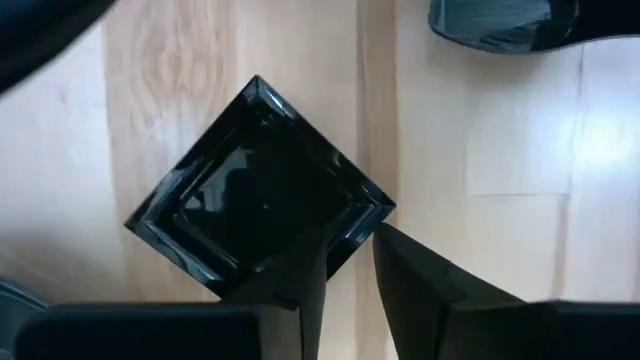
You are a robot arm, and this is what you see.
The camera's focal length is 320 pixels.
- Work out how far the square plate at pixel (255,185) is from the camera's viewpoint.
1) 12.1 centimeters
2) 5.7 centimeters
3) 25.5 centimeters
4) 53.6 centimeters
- 1)
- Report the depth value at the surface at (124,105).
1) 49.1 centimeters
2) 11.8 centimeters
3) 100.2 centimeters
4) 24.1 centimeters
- 2)
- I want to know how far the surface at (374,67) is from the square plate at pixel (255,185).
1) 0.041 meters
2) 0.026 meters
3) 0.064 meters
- 3)
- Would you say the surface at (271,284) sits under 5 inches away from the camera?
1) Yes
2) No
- 1)
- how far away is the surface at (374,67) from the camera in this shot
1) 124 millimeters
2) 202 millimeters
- 1)
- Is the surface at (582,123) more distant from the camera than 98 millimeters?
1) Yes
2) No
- 1)
